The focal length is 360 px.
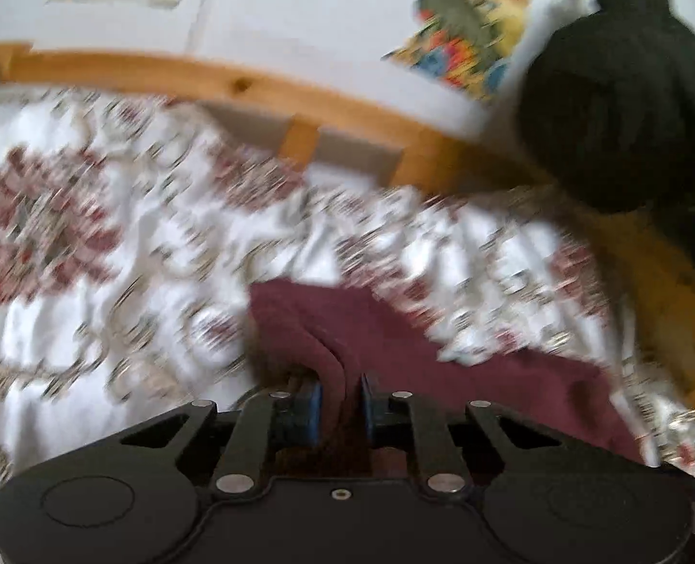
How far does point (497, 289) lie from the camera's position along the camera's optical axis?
0.427m

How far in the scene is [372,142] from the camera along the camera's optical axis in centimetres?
53.1

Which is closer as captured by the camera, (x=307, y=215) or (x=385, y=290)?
(x=385, y=290)

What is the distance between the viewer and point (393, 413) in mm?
100

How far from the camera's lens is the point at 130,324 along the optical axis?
0.235 m

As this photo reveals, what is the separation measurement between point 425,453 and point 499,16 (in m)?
0.725

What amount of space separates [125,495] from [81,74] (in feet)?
1.821

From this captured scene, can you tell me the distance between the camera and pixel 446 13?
1.561 feet

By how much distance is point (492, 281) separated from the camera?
1.421 feet

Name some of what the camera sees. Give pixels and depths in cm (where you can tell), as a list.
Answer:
- maroon garment [385,341]
- wooden bed rail [221,81]: 41.9 cm
- yellowish wooden board [665,288]
- patterned bedspread [72,230]: 25.1 cm

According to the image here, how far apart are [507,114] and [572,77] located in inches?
12.10

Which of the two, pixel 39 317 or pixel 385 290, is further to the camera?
pixel 385 290

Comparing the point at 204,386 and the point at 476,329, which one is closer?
the point at 204,386

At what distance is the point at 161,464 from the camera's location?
60 mm

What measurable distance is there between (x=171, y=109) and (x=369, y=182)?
1.073 ft

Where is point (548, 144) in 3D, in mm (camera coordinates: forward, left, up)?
(374, -250, 173)

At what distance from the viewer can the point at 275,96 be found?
1.473 feet

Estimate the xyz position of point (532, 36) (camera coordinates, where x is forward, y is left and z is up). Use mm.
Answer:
(515, -363, 486)
